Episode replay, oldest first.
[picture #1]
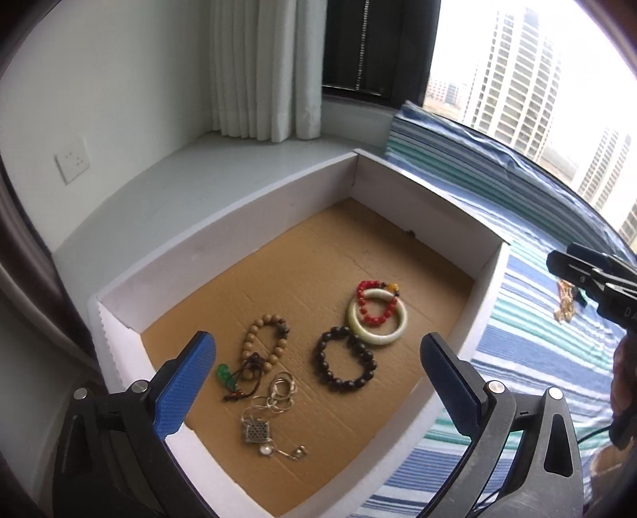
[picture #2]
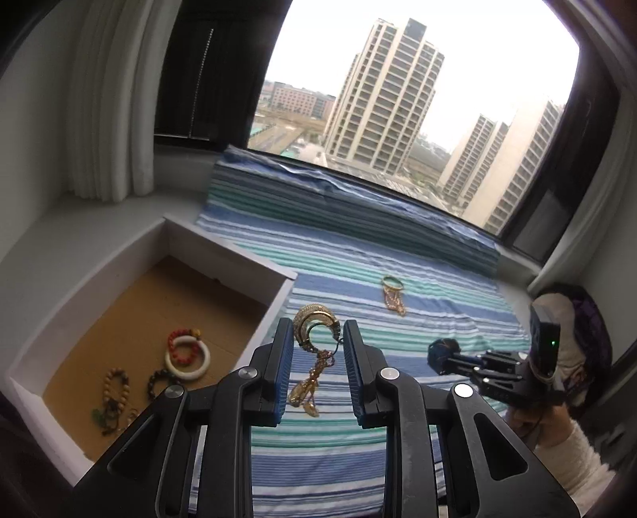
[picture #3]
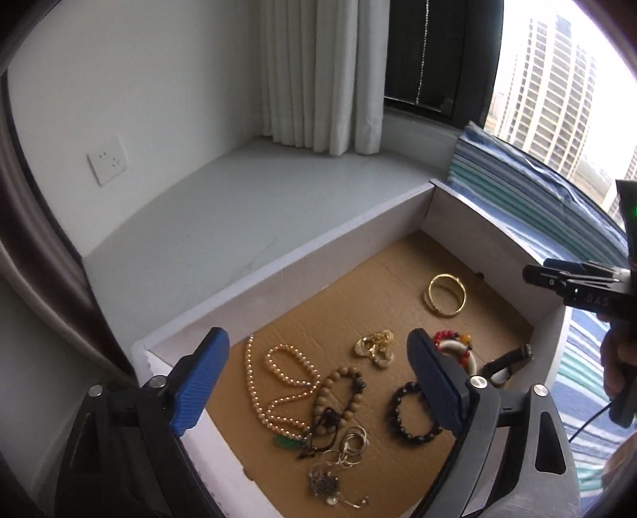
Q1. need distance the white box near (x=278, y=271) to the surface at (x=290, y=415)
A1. Estimated: 15.9 centimetres.

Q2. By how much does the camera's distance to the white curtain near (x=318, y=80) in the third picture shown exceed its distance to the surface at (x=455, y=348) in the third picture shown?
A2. Looks like 21.6 centimetres.

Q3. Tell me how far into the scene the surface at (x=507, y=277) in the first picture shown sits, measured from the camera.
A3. It's roughly 36.9 centimetres from the lens.

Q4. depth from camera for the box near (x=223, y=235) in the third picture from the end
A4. 30.2 centimetres.

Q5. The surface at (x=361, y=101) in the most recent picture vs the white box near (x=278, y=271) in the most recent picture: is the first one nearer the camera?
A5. No

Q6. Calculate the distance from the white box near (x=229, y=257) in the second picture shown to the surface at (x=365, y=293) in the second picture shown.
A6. ~34.4 centimetres

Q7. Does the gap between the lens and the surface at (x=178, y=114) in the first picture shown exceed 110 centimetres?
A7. No

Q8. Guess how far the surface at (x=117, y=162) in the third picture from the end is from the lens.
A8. It's 46.2 centimetres away.

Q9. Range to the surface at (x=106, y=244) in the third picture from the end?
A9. Close to 37.5 centimetres.

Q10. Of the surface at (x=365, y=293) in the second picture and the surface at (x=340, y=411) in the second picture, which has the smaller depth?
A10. The surface at (x=340, y=411) in the second picture, it seems.

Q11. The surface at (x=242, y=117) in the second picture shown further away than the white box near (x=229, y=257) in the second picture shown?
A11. Yes

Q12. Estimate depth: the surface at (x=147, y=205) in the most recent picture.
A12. Approximately 50.8 centimetres.

